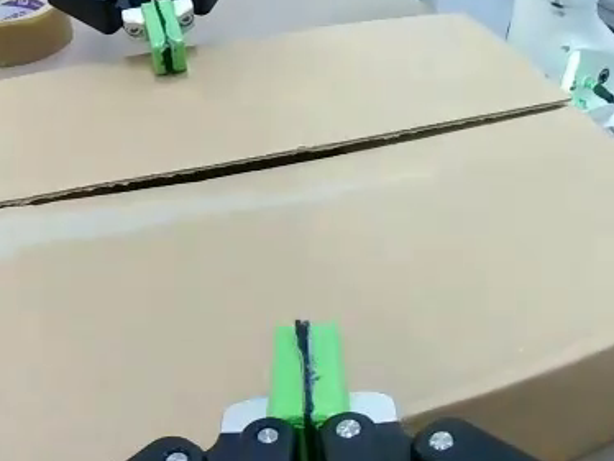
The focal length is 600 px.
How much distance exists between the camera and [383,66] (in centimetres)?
29.8

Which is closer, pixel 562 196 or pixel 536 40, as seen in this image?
pixel 562 196

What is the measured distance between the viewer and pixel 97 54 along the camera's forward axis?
56.6cm

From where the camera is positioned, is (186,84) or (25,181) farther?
(186,84)

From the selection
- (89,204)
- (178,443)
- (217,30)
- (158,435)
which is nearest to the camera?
(178,443)

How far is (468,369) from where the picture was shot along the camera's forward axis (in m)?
0.154

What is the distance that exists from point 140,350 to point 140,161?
10.4 centimetres

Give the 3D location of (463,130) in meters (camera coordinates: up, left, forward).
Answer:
(0.044, -0.070, 0.257)

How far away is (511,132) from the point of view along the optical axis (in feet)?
0.806

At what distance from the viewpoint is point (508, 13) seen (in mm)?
1882

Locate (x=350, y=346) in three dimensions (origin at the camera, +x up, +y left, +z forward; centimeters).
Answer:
(-3.2, -1.2, 15.9)

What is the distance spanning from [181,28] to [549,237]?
214 millimetres

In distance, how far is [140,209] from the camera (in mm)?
198

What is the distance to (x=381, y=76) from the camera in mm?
290

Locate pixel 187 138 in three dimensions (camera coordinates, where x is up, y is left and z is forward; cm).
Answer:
(3.9, 5.1, 24.9)

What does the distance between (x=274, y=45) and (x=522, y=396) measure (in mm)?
234

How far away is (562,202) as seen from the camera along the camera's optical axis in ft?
0.657

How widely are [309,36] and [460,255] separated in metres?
0.190

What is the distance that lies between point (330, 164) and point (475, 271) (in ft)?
0.246

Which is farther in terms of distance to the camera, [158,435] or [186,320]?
[186,320]

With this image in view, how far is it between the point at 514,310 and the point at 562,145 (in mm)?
93

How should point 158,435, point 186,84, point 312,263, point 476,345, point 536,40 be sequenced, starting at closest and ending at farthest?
point 158,435, point 476,345, point 312,263, point 186,84, point 536,40

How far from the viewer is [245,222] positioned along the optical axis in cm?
19.4
